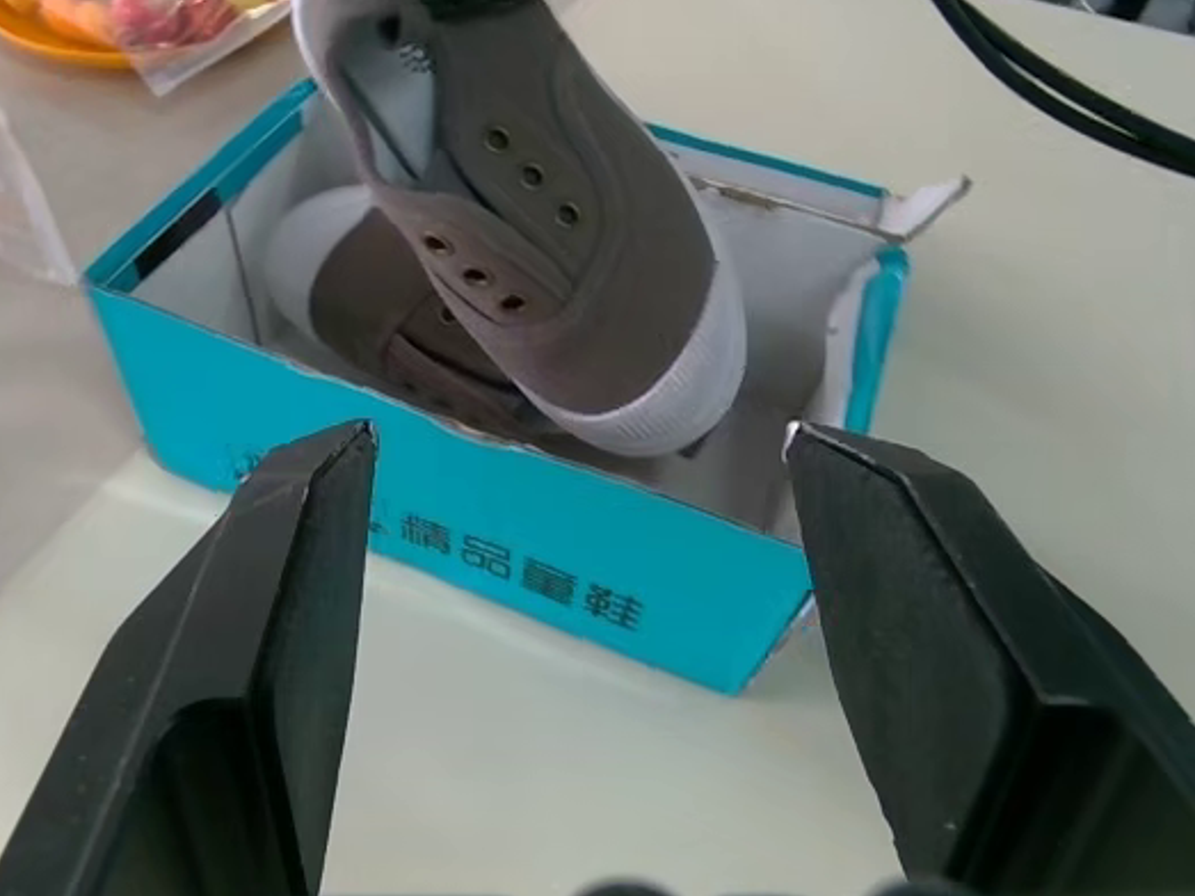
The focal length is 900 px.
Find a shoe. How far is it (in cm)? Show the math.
Location: (551, 225)
Opposite edges: (417, 257), (618, 102)
Span in the image = sqrt((618 - 417)^2 + (257 - 102)^2) = 254 px
Real span ≈ 5.6 cm
Depth = focal length * real span / span in the image = 900 * 5.6 / 254 = 19.8 cm
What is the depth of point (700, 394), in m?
0.225
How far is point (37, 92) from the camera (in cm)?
41.3
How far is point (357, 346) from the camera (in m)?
0.274
